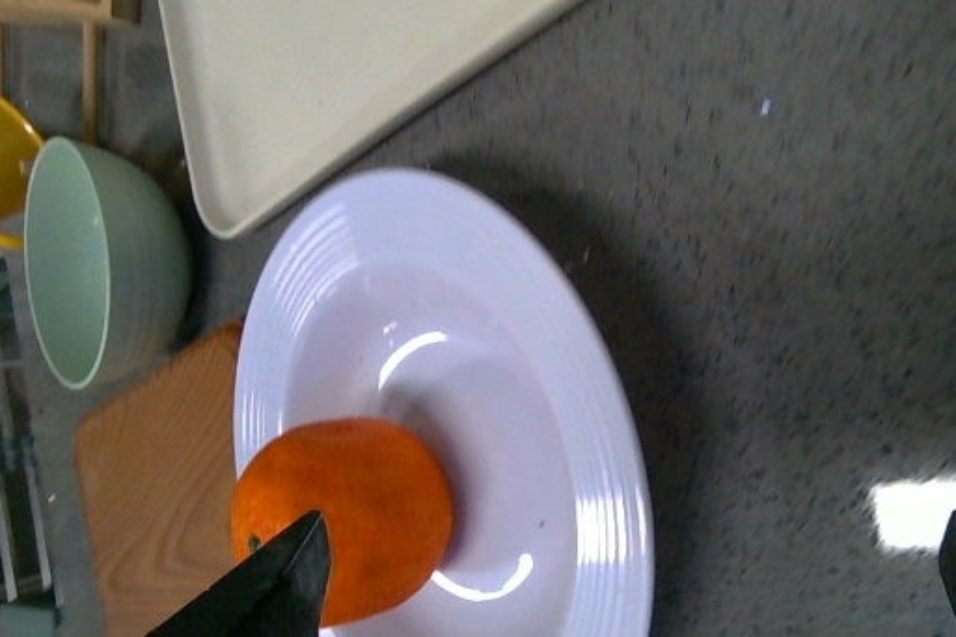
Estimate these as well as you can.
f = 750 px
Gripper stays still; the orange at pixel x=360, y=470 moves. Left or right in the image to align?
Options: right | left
right
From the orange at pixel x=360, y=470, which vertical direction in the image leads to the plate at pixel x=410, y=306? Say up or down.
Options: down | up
up
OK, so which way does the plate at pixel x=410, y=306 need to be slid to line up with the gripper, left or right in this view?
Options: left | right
right
